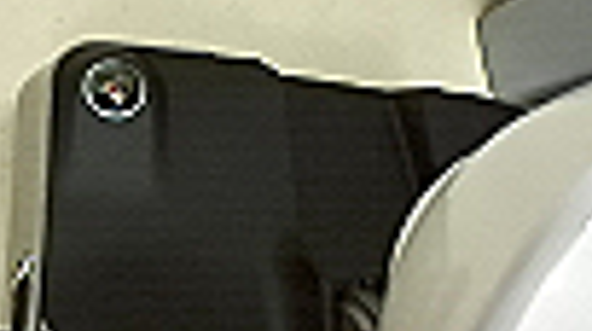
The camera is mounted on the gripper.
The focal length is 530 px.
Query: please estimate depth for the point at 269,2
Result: 92.8 centimetres.
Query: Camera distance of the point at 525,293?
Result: 13.4 centimetres.
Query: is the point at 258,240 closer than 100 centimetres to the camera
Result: Yep.
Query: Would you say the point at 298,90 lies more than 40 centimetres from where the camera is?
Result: Yep.
